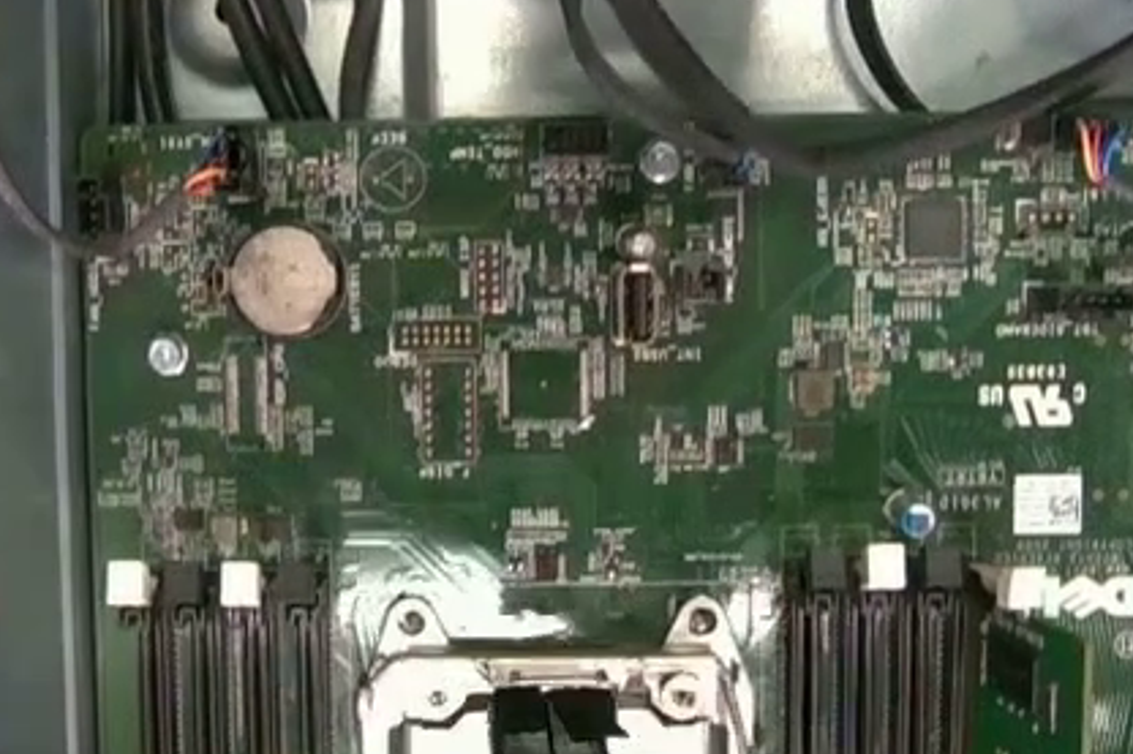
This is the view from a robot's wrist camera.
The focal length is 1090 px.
### Does the round battery at 284,281 span more than 0.4 inches in width? Format: JSON
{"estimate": true}

### Where the round battery at 284,281 currently is, that's where the green board at 543,393 should go; what's the move in the camera's left/right, up/down and forward/back directions? Answer in inches. Use signs: + is right and down and forward. Format: JSON
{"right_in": -1.9, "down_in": -0.8, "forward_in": -0.2}

